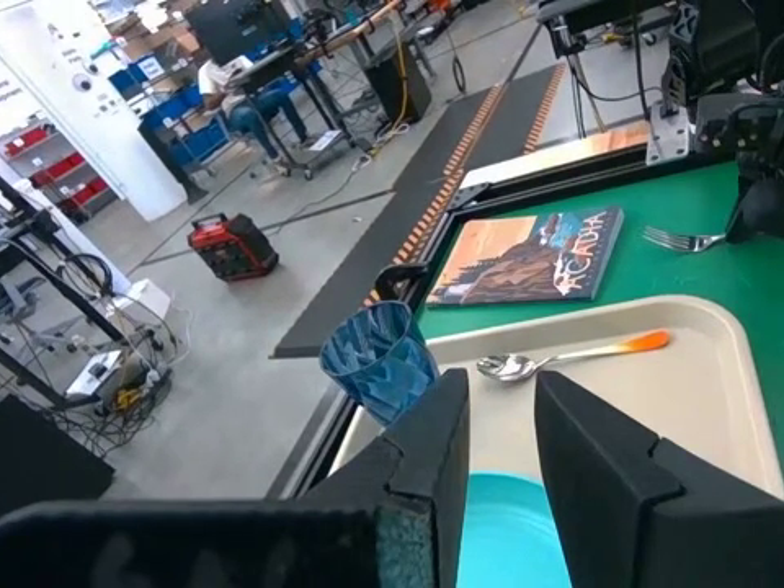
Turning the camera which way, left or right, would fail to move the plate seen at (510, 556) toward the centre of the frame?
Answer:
Left.
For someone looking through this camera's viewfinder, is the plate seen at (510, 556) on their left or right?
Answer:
Right.
